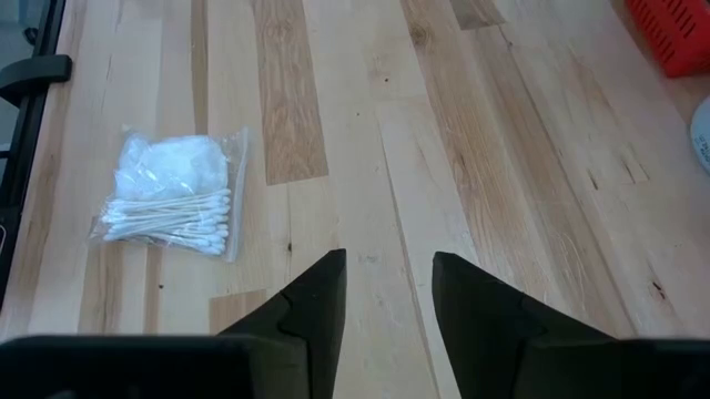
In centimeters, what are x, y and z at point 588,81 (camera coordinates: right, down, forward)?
(18.4, -9.5, 28.1)

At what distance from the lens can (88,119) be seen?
297 mm

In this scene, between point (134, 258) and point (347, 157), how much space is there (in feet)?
0.541

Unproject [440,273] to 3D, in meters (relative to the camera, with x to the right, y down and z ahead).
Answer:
(0.023, 0.019, 0.095)

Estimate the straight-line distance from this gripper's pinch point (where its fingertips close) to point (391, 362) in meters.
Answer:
0.129

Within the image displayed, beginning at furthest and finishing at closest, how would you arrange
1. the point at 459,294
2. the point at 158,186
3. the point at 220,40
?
the point at 220,40, the point at 158,186, the point at 459,294

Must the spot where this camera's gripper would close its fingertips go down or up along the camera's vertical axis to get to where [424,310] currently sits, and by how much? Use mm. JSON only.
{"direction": "down", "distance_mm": 49}

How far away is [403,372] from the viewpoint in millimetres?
210

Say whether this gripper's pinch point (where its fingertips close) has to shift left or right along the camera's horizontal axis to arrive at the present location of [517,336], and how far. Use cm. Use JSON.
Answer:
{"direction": "right", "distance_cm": 1.7}

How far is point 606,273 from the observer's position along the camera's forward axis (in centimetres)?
22.4

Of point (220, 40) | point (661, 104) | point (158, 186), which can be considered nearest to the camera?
point (158, 186)

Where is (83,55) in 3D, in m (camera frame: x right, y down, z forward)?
(-0.248, -0.133, 0.326)

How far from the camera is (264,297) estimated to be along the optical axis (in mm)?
232

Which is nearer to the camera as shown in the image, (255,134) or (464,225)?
(464,225)

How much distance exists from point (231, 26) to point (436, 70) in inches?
7.56

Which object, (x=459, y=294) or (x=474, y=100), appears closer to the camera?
(x=459, y=294)

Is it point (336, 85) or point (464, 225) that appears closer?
point (464, 225)

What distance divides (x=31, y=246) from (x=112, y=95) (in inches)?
5.30

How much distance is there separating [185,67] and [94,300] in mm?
200

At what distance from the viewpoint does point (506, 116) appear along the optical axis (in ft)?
0.897

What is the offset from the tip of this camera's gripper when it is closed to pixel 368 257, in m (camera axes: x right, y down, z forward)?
(-0.002, 0.018, 0.129)

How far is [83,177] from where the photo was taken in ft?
0.901

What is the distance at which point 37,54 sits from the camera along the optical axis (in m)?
0.325

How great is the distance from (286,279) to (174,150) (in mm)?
117

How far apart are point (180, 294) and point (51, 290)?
9.1 centimetres

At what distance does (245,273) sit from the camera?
0.239 meters

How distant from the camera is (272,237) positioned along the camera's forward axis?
0.247 metres
